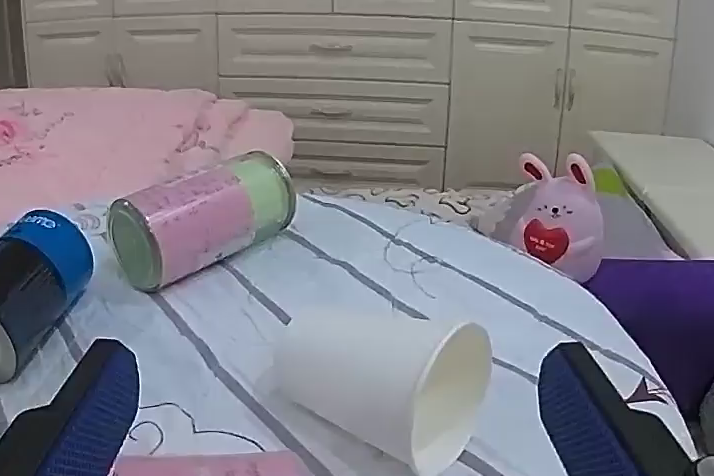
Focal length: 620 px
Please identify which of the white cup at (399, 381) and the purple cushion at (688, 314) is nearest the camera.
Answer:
the white cup
